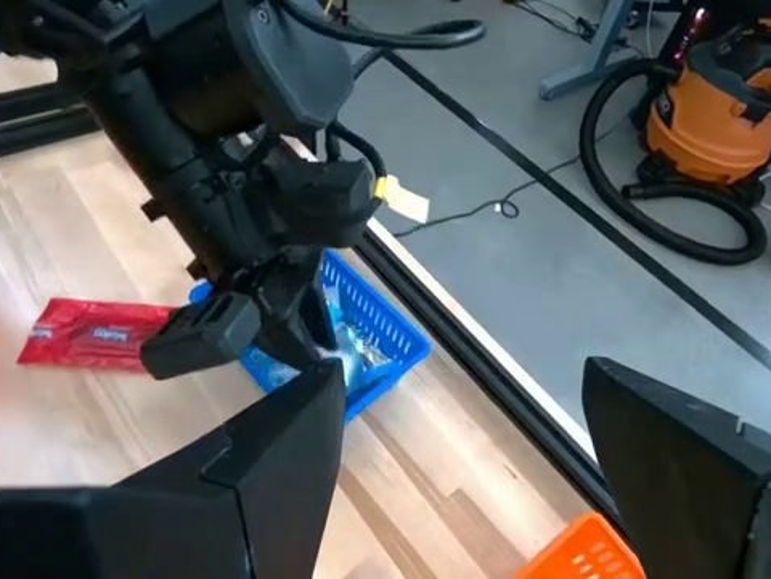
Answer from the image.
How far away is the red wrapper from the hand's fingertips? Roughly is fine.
0.41 m
